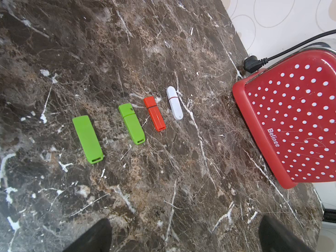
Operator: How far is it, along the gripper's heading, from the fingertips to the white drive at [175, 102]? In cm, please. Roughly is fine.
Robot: Around 21 cm to go.
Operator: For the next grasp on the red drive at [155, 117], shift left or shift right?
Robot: It's left for the red drive at [155, 117].
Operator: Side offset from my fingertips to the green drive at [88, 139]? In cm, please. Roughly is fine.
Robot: 12 cm left.
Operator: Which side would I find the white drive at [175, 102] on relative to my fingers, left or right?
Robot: Easy: left.
